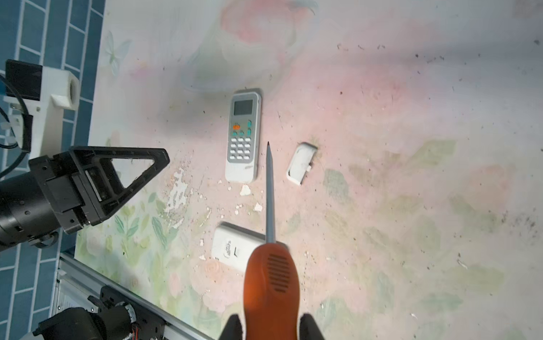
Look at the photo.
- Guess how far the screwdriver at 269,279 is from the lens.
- 86 mm.
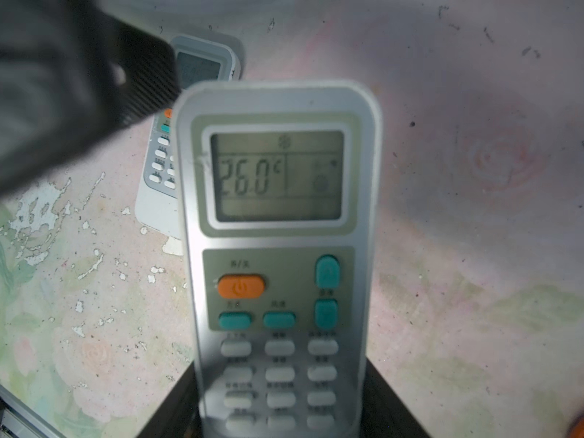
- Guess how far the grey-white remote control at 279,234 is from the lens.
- 66 mm.
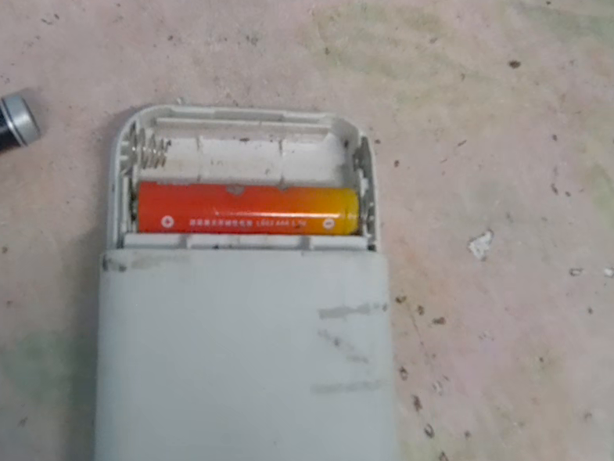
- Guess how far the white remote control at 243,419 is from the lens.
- 86 mm.
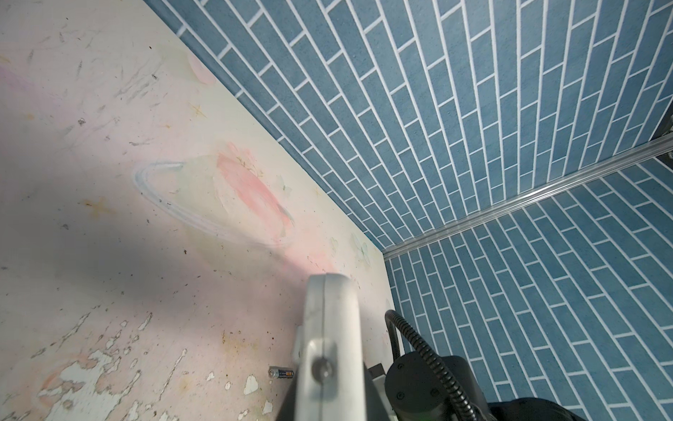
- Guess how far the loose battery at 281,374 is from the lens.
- 298 mm.
